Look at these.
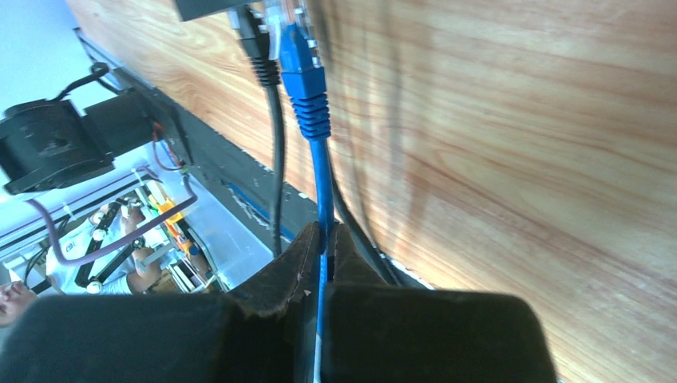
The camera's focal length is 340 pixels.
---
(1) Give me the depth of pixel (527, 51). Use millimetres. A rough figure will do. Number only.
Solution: 80
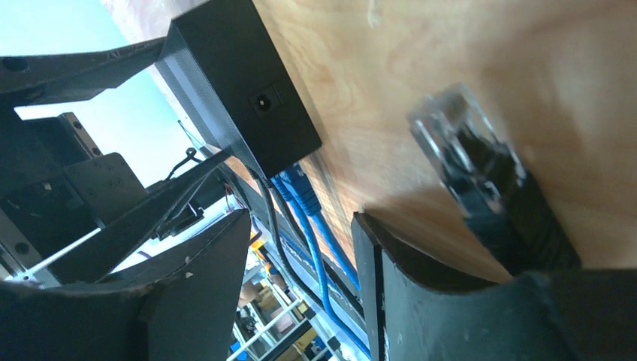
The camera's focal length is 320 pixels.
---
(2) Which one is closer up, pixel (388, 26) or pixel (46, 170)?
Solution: pixel (388, 26)
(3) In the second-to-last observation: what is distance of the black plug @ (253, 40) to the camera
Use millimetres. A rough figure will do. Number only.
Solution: 126
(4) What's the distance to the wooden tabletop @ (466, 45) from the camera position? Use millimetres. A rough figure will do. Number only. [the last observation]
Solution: 57
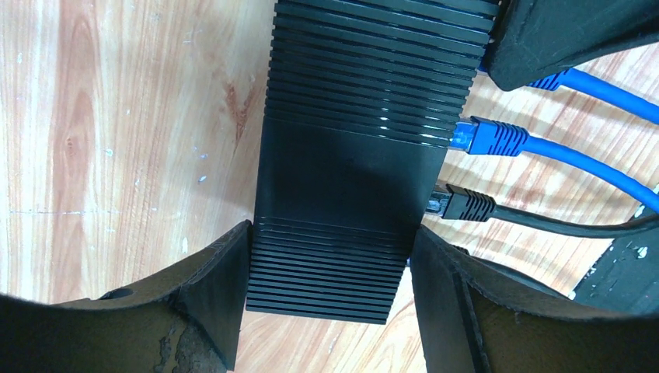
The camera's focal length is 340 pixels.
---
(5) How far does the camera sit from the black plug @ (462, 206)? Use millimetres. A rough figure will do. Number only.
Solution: 142
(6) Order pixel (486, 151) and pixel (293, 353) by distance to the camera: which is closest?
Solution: pixel (486, 151)
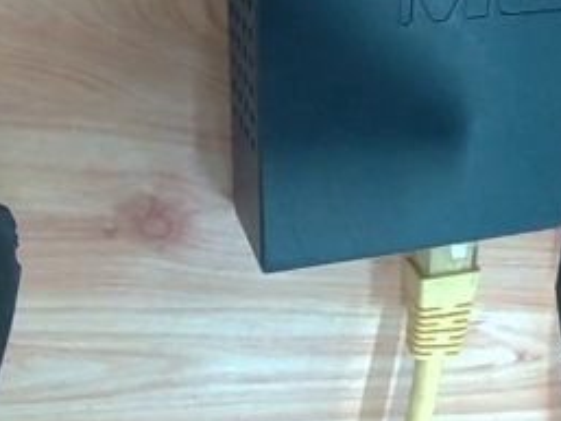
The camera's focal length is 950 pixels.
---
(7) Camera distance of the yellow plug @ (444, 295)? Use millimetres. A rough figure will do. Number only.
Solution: 195
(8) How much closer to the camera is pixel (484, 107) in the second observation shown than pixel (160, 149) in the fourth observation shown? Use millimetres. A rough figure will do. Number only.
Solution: 121
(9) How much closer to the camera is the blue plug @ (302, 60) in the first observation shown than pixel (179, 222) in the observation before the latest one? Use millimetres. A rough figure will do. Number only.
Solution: 61
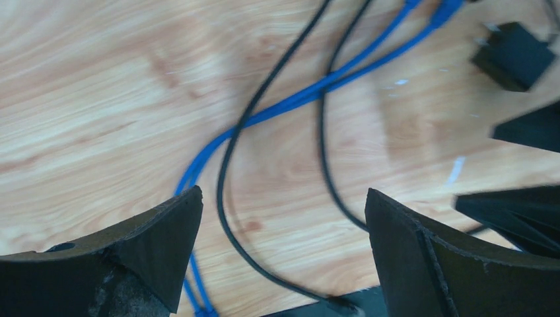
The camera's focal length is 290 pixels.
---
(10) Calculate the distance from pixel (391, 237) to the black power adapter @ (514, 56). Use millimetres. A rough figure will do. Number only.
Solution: 213
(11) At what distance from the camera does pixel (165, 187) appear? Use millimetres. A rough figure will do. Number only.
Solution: 280
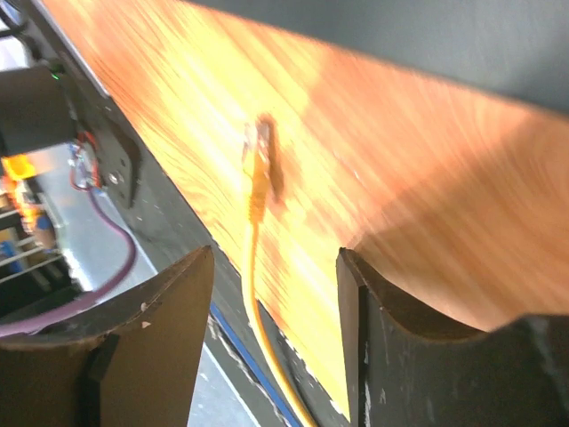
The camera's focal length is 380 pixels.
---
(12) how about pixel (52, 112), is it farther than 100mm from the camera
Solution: yes
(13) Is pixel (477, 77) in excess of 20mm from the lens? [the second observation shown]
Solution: yes
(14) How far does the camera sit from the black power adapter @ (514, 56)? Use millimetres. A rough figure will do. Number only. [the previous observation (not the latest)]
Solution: 225
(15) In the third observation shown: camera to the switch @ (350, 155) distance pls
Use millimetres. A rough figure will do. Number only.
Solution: 119
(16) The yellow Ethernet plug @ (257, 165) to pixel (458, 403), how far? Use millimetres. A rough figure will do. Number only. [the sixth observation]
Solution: 131
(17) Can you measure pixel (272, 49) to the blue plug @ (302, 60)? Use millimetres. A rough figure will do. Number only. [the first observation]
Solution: 14
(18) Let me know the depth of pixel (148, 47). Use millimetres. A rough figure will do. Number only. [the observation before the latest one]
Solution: 241
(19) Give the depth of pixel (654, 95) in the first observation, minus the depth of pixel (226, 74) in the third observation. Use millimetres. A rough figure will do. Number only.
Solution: -67
